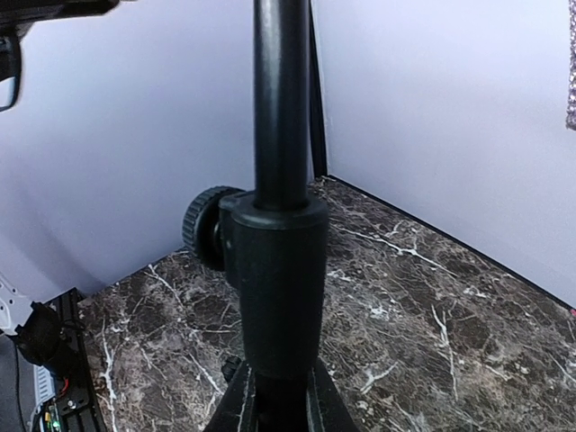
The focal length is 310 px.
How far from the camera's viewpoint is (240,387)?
7.5cm

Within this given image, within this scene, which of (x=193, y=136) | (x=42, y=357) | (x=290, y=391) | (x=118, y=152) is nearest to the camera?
(x=290, y=391)

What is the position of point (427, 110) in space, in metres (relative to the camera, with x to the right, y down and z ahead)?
(0.283, -0.204, 0.522)

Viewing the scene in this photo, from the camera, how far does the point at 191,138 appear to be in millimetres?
634

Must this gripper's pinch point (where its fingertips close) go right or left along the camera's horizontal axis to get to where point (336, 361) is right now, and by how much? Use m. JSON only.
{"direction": "right", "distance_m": 0.081}

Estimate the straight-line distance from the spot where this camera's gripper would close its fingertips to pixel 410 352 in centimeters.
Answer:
38.7

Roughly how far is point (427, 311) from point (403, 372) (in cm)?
11.7

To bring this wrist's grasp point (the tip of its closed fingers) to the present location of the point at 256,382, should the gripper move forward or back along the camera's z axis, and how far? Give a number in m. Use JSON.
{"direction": "back", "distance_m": 0.023}

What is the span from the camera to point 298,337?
6.2cm

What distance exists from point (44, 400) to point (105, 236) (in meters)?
0.37

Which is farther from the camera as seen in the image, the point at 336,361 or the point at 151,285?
the point at 151,285

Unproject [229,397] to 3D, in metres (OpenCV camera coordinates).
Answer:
(-0.013, 0.047, 0.070)

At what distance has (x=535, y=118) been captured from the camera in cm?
35.0

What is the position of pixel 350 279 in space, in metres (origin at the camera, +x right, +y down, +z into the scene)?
(0.126, 0.111, 0.531)

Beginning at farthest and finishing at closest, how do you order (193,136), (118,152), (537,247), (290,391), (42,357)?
(193,136) > (118,152) > (537,247) > (42,357) > (290,391)

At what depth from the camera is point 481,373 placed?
0.34 m

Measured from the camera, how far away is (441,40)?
16.77 inches

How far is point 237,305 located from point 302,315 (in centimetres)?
48.4

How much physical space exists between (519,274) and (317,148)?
0.60 m

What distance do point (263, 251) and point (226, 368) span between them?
42.3 cm

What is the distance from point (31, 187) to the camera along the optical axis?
1.523 feet

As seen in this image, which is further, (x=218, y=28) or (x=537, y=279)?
(x=218, y=28)

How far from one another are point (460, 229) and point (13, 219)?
36.11 inches

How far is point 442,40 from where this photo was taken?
1.394 ft

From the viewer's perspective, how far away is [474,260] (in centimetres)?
51.2

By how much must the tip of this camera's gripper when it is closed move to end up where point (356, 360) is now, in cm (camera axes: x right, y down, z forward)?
(11.1, 15.6, 31.0)
